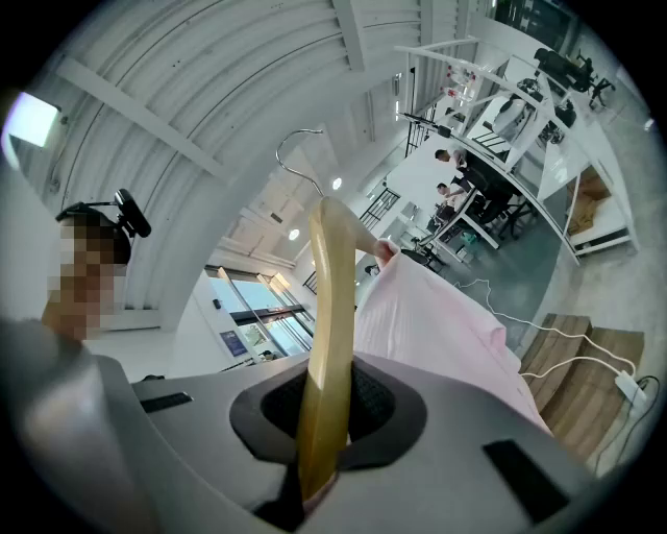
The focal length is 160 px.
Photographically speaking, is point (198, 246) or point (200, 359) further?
point (200, 359)

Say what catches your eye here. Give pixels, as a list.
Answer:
- wooden hanger (325, 304)

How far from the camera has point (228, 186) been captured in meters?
1.13

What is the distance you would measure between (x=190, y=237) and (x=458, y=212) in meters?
3.22

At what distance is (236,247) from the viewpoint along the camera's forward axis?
436.6 centimetres

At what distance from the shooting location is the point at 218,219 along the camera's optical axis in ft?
3.99

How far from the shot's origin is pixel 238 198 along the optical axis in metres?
1.24

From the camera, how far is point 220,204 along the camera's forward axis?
3.792 feet

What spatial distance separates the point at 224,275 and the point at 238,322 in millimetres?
1621

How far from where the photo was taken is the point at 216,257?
3741 mm

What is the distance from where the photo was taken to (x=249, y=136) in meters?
1.05

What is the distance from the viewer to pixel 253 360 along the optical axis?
6.276 ft

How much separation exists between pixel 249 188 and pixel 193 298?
212.5 centimetres

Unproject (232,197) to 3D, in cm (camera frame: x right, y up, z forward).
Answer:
(-89.3, 64.5, 119.7)

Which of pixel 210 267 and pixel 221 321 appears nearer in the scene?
pixel 221 321

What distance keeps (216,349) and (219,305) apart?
88.7 cm

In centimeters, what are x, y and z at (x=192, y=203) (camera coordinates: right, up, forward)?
(-124.8, 58.7, 106.3)

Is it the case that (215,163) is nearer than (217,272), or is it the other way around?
(215,163)
